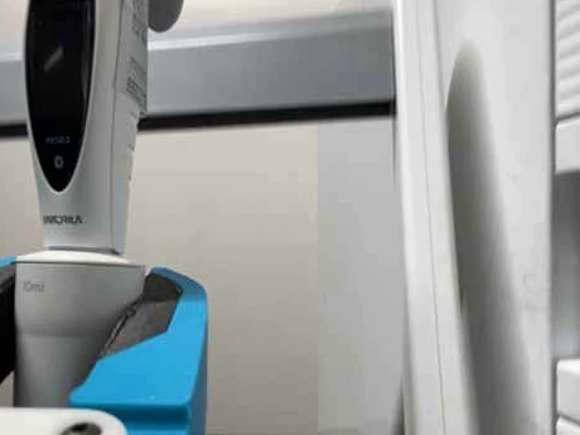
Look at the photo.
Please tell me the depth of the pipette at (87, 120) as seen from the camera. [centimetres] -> 11.6 centimetres
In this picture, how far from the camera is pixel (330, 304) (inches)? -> 20.1 inches
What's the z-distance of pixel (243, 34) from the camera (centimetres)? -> 27.6 centimetres
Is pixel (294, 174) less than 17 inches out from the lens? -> Nope
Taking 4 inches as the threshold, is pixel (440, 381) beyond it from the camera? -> Yep
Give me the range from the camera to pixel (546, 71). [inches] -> 9.0 inches
